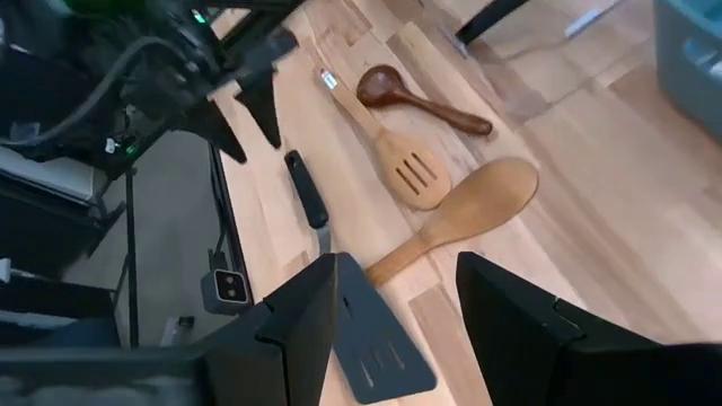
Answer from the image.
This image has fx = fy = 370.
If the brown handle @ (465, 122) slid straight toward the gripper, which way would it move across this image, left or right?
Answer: Left.
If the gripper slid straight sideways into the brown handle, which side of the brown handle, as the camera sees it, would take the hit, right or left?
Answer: Left.
